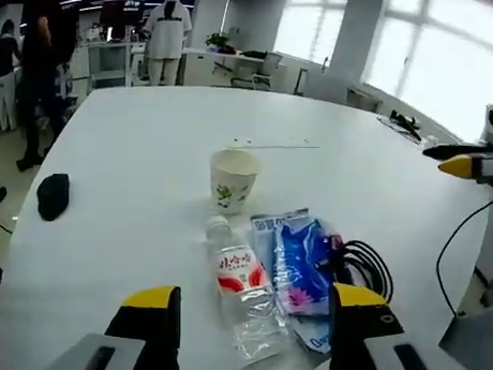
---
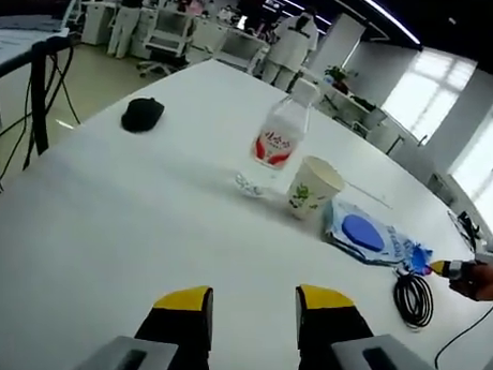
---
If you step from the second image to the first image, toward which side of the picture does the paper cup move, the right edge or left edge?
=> left edge
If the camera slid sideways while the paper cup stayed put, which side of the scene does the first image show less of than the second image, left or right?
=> left
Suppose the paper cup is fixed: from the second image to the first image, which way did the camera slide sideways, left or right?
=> right
